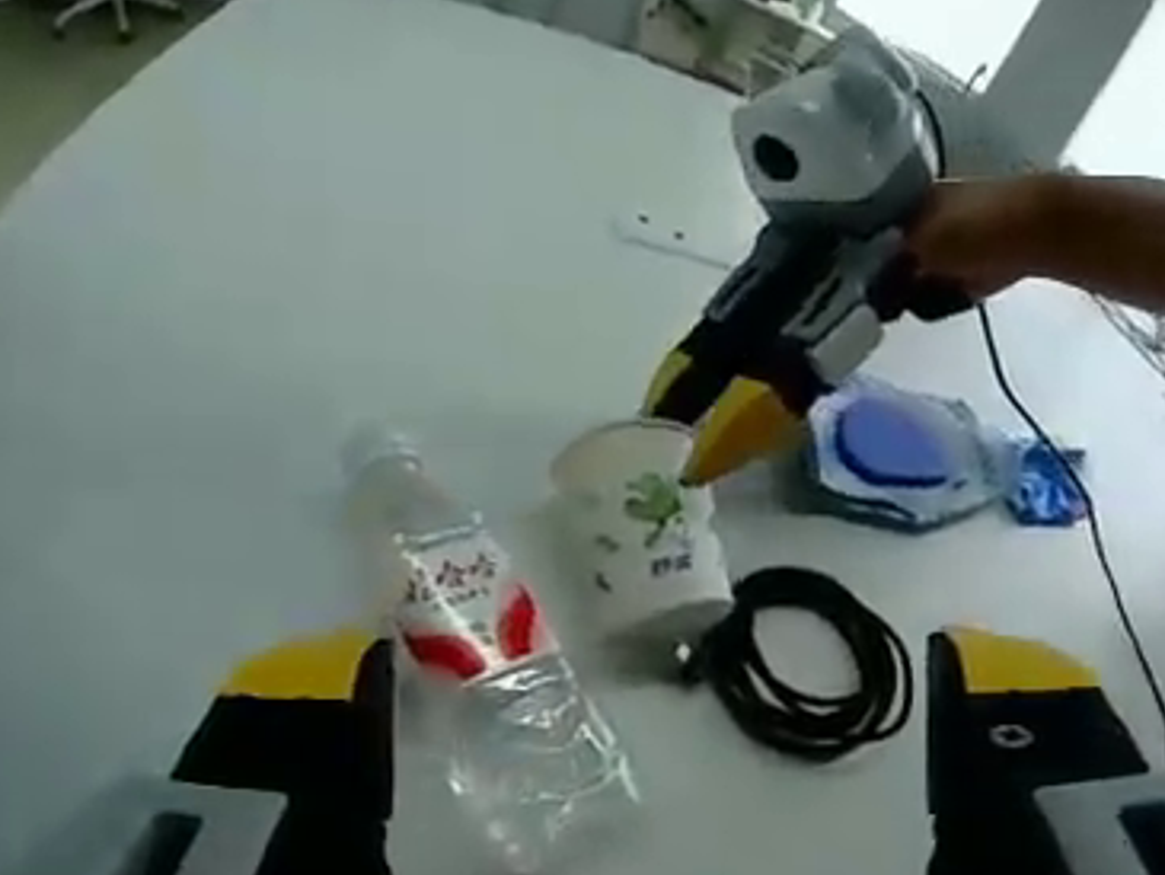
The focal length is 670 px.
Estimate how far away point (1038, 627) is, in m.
0.389
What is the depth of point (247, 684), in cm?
7.6
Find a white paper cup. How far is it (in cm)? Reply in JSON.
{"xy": [636, 528], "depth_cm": 25.5}
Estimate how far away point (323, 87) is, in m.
0.528
